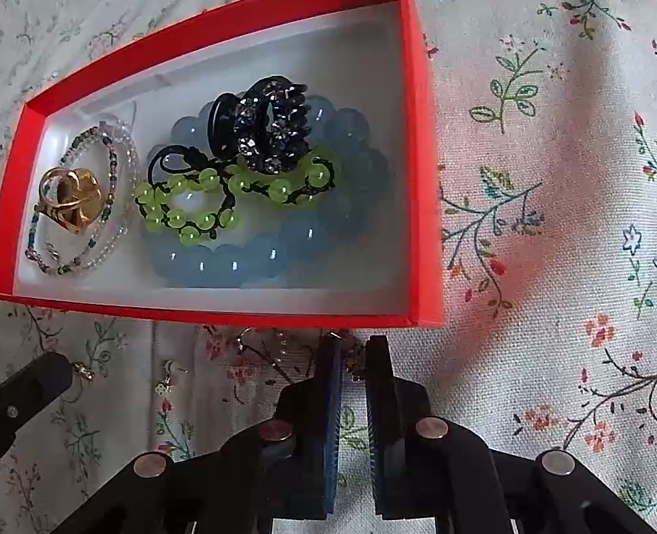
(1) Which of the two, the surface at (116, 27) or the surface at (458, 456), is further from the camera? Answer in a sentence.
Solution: Checking the surface at (116, 27) against the surface at (458, 456), the farther from the camera turns out to be the surface at (116, 27).
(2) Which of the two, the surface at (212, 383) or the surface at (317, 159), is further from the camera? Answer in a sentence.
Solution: Checking the surface at (212, 383) against the surface at (317, 159), the farther from the camera turns out to be the surface at (212, 383).
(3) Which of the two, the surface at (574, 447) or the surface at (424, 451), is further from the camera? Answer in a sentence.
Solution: Checking the surface at (574, 447) against the surface at (424, 451), the farther from the camera turns out to be the surface at (574, 447).
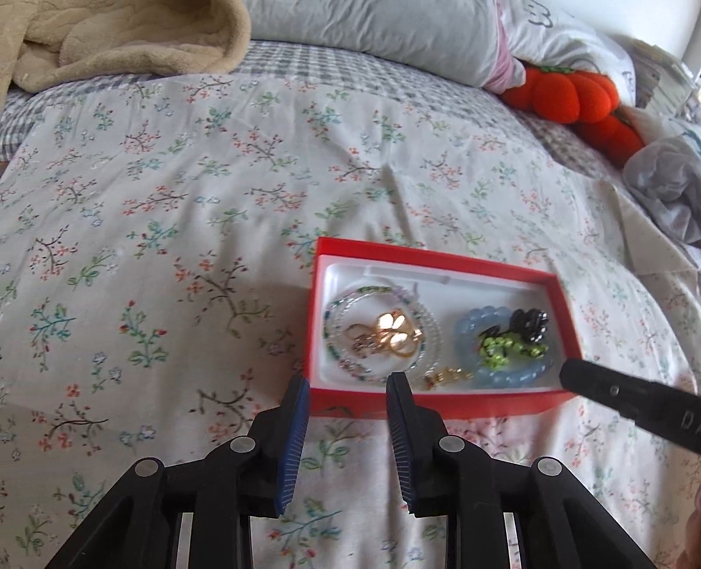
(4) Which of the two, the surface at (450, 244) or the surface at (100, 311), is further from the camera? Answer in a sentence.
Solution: Checking the surface at (450, 244) against the surface at (100, 311), the farther from the camera turns out to be the surface at (450, 244).
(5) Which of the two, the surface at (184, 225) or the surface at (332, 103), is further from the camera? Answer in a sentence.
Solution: Checking the surface at (184, 225) against the surface at (332, 103), the farther from the camera turns out to be the surface at (332, 103).
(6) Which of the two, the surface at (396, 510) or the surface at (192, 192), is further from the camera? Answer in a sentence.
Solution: Checking the surface at (396, 510) against the surface at (192, 192), the farther from the camera turns out to be the surface at (192, 192).
